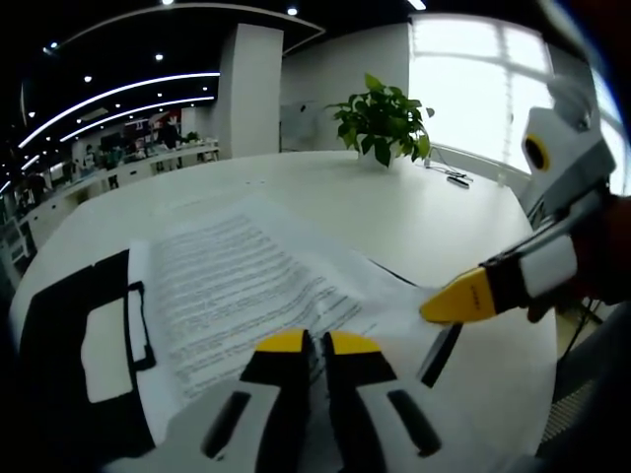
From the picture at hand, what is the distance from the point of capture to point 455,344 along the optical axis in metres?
0.114

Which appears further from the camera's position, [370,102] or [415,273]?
[370,102]

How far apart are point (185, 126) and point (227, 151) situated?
4.435 metres

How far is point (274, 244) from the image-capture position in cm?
21.4

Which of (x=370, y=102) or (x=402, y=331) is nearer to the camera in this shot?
(x=402, y=331)

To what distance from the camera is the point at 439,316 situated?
10.5 cm

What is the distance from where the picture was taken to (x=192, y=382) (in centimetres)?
7.8

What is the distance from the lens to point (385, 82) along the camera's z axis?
6.362 feet

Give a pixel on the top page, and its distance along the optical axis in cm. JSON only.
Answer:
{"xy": [238, 277], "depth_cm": 16.4}

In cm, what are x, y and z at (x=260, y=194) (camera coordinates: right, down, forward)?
(-11.1, -8.2, 39.0)

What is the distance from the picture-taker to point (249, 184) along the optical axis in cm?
45.8

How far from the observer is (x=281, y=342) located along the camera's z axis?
8.8 cm

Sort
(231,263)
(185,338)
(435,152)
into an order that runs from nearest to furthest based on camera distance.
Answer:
(185,338), (231,263), (435,152)

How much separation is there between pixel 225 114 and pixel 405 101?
252.8cm

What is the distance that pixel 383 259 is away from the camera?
0.692 ft

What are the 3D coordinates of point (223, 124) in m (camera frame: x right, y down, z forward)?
(-1.289, -1.531, 2.330)

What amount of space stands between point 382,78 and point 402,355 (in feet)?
9.350

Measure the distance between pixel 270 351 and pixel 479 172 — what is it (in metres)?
2.272
